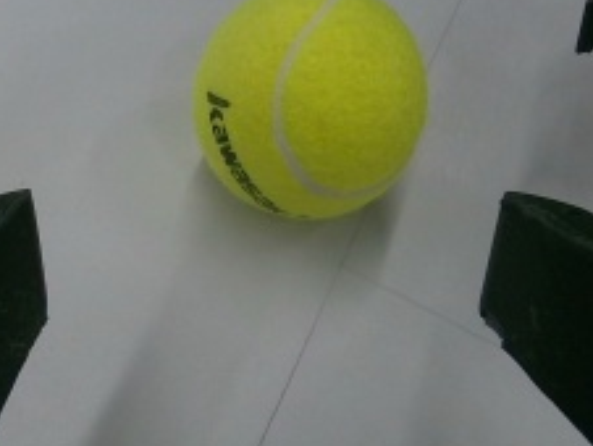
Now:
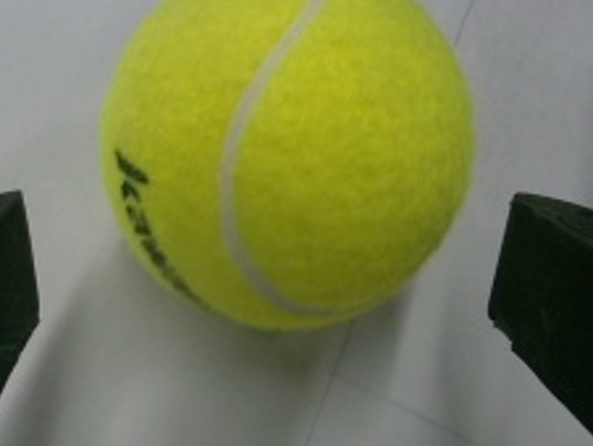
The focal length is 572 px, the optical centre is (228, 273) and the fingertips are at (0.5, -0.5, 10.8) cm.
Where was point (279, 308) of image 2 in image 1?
[306, 185]
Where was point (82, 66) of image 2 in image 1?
[164, 66]
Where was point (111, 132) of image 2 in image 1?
[205, 81]
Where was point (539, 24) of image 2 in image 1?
[498, 45]
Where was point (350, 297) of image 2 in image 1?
[350, 179]
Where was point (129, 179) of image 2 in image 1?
[217, 107]
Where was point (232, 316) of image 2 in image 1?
[273, 195]
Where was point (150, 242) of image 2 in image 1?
[226, 147]
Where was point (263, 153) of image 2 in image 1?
[298, 81]
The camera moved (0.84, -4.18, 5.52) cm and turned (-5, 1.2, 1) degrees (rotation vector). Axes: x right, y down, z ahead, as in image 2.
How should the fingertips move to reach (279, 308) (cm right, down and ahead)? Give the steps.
Match in image 1: (306, 185)
Lens distortion: small
Without the rotation = (306, 185) rotated by (5, -1.2, -1) degrees = (293, 132)
Parallax in y = 132 − 308 = -176 px
Pixels from centre = 132 − 273 = -141 px
Depth = (focal length × move down − pixels from centre × move ahead) / parallax = (572 × (-4.18) − (-141) × 5.52) / (-176) = (-2390.96 − (-778.32)) / (-176) = -1612.64 / (-176) = 9.2 cm
Right of the camera = (x − centre x) × depth / focal length = (279 − 228) × 9.2 / 572 = 0.8 cm
Down from the camera = (y − centre y) × depth / focal length = (308 − 273) × 9.2 / 572 = 0.6 cm
From the fingertips = (right, down, depth) − fingertips = (0.8, 0.6, 9.2) − (0.5, -0.5, 10.8) = (0.3, 1.1, -1.6) cm
Would closing now pinch that exact spot? yes
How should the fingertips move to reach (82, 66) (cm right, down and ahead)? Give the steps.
Match in image 1: (164, 66)
Lens distortion: small
Without the rotation = (164, 66) rotated by (5, -1.2, -1) degrees = (145, 8)
Parallax in x = 145 − 82 = 63 px
Pixels from centre = 145 − 228 = -83 px
Depth = (focal length × move right − pixels from centre × move ahead) / parallax = (572 × 0.84 − (-83) × 5.52) / 63 = (480.48 − (-458.16)) / 63 = 938.64 / 63 = 14.9 cm
Right of the camera = (x − centre x) × depth / focal length = (82 − 228) × 14.9 / 572 = -3.8 cm
Down from the camera = (y − centre y) × depth / focal length = (66 − 273) × 14.9 / 572 = -5.4 cm
From the fingertips = (right, down, depth) − fingertips = (-3.8, -5.4, 14.9) − (0.5, -0.5, 10.8) = (-4.3, -4.9, 4.1) cm
Would closing now pinch that exact spot? no
